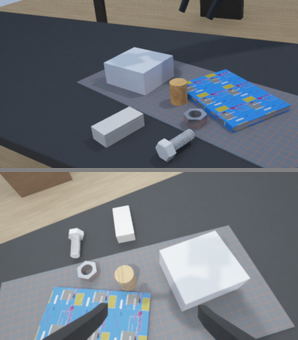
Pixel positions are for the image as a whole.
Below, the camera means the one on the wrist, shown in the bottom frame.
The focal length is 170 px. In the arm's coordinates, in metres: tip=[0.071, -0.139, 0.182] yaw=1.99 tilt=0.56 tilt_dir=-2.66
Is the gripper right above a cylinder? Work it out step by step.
Cylinder: at (126, 278)
Where the gripper would land: (155, 328)
Gap right in the image ≈ -0.054 m
Gap up in the image ≈ 0.080 m
Image right, in the arm's axes = (cos(yaw), sin(yaw)) = (cos(1.99), sin(1.99)) = (-0.407, 0.913)
Image up, in the arm's axes = (-sin(yaw), cos(yaw)) = (-0.913, -0.407)
Move = gap right × image right + gap up × image up = -0.054 × (-0.407, 0.913) + 0.080 × (-0.913, -0.407) = (-0.051, -0.082) m
Goal = tip + move = (0.071, -0.139) + (-0.051, -0.082) = (0.020, -0.221) m
Length of the move = √((-0.051)² + (-0.082)²) = 0.097 m
Lined up (within 0.02 m)? 0.097 ≥ 0.02, so no
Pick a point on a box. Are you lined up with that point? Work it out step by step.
Box: at (201, 270)
Where the gripper would land: (155, 328)
Gap right in the image ≈ 0.082 m
Gap up in the image ≈ 0.091 m
Image right, in the arm's axes = (cos(yaw), sin(yaw)) = (cos(1.99), sin(1.99)) = (-0.407, 0.913)
Image up, in the arm's axes = (-sin(yaw), cos(yaw)) = (-0.913, -0.407)
Move = gap right × image right + gap up × image up = 0.082 × (-0.407, 0.913) + 0.091 × (-0.913, -0.407) = (-0.116, 0.038) m
Goal = tip + move = (0.071, -0.139) + (-0.116, 0.038) = (-0.045, -0.101) m
Length of the move = √((-0.116)² + 0.038²) = 0.122 m
Lined up (within 0.02 m)? 0.122 ≥ 0.02, so no
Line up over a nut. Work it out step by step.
Nut: at (85, 268)
Where the gripper would land: (155, 328)
Gap right in the image ≈ -0.154 m
Gap up in the image ≈ 0.119 m
Image right, in the arm's axes = (cos(yaw), sin(yaw)) = (cos(1.99), sin(1.99)) = (-0.407, 0.913)
Image up, in the arm's axes = (-sin(yaw), cos(yaw)) = (-0.913, -0.407)
Move = gap right × image right + gap up × image up = -0.154 × (-0.407, 0.913) + 0.119 × (-0.913, -0.407) = (-0.046, -0.189) m
Goal = tip + move = (0.071, -0.139) + (-0.046, -0.189) = (0.025, -0.328) m
Length of the move = √((-0.046)² + (-0.189)²) = 0.195 m
Lined up already (within 0.02 m)? 0.195 ≥ 0.02, so no
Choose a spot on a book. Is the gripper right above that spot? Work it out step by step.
Book: at (81, 301)
Where the gripper would land: (155, 328)
Gap right in the image ≈ -0.146 m
Gap up in the image ≈ 0.045 m
Image right, in the arm's axes = (cos(yaw), sin(yaw)) = (cos(1.99), sin(1.99)) = (-0.407, 0.913)
Image up, in the arm's axes = (-sin(yaw), cos(yaw)) = (-0.913, -0.407)
Move = gap right × image right + gap up × image up = -0.146 × (-0.407, 0.913) + 0.045 × (-0.913, -0.407) = (0.018, -0.152) m
Goal = tip + move = (0.071, -0.139) + (0.018, -0.152) = (0.089, -0.291) m
Length of the move = √(0.018² + (-0.152)²) = 0.153 m
Lined up (within 0.02 m)? 0.153 ≥ 0.02, so no
